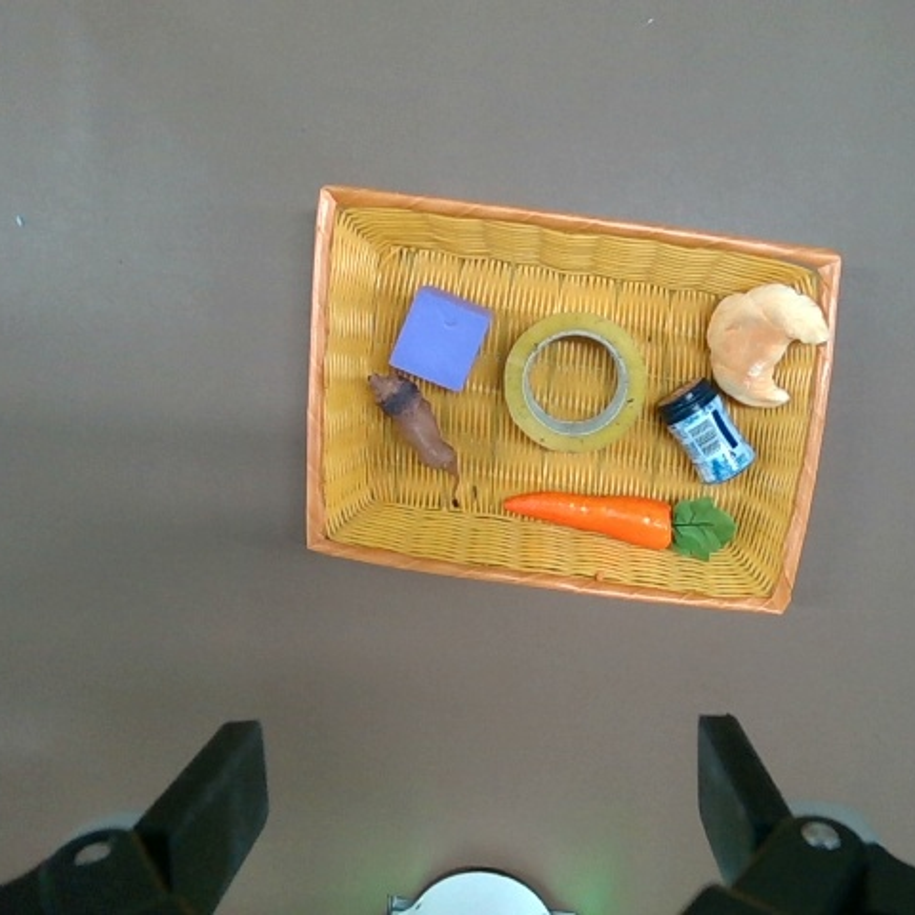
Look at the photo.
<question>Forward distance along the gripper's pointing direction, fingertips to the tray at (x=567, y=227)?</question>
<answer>40.2 centimeters in the pointing direction.</answer>
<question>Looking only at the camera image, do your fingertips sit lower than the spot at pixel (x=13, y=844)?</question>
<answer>No.</answer>
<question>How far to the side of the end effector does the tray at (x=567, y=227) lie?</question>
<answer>Just about 4.0 centimeters to the right.</answer>
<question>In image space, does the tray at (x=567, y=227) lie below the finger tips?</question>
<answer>No.</answer>
